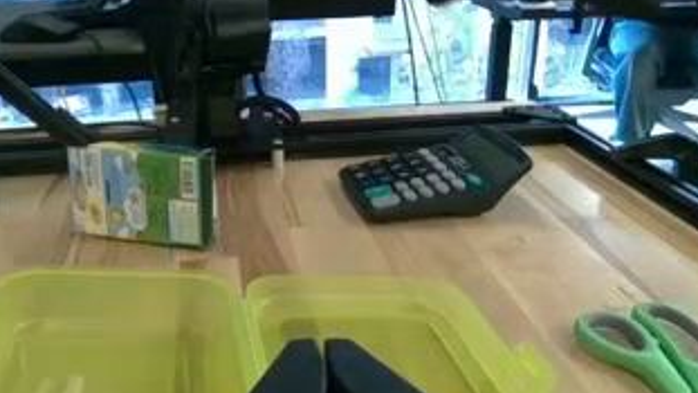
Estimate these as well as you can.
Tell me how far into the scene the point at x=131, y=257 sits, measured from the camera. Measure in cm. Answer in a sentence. The camera sees the point at x=131, y=257 at a depth of 54.0 cm.
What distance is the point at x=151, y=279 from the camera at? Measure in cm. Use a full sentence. The camera's distance to the point at x=151, y=279 comes out to 43.1 cm.
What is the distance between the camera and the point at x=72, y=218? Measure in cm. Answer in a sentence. Measured from the camera, the point at x=72, y=218 is 60.8 cm away.
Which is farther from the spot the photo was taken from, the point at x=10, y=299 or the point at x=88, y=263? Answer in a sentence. Of the point at x=10, y=299 and the point at x=88, y=263, the camera is farther from the point at x=88, y=263.
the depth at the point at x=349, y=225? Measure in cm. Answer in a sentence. Measured from the camera, the point at x=349, y=225 is 60.1 cm away.
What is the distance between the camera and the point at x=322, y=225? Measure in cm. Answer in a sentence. Measured from the camera, the point at x=322, y=225 is 60.0 cm away.
